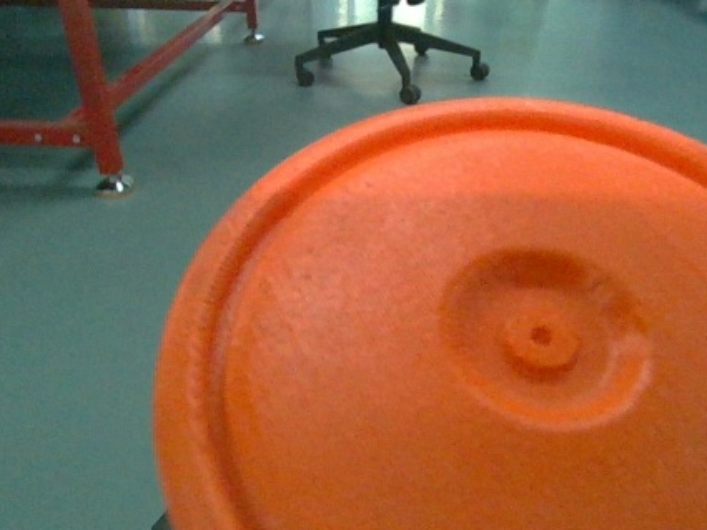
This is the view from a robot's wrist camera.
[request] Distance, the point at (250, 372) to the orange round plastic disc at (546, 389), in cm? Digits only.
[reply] 3.1
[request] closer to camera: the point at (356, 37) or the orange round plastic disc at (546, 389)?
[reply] orange round plastic disc at (546, 389)
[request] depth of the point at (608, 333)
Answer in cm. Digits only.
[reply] 7.3
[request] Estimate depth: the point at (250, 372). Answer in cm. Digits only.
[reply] 7.3
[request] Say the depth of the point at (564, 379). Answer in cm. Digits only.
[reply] 7.0
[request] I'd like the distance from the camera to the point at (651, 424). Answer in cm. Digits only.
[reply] 6.8
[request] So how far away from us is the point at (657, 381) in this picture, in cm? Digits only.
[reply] 7.0
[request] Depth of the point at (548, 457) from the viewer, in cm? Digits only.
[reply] 6.7
